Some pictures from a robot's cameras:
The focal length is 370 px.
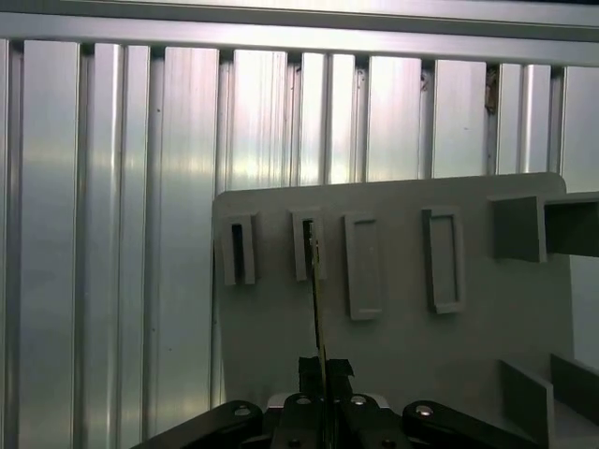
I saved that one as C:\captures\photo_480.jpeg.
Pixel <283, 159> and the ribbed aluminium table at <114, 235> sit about 10.9 cm from each other.
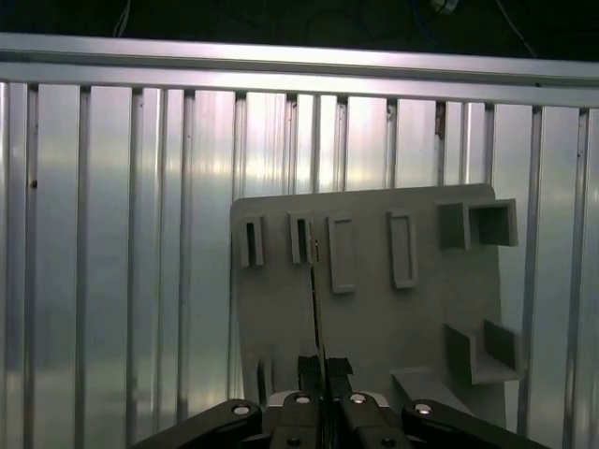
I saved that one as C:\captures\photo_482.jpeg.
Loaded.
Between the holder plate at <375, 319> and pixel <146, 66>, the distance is 26.4 cm.
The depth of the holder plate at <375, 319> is 28.7 cm.
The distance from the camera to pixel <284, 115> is 29.3 cm.
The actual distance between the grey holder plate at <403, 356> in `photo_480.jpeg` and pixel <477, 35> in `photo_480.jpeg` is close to 19.6 cm.
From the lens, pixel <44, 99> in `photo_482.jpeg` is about 28.2 cm away.
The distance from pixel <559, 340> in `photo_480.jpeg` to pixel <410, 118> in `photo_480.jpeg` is 15.8 cm.
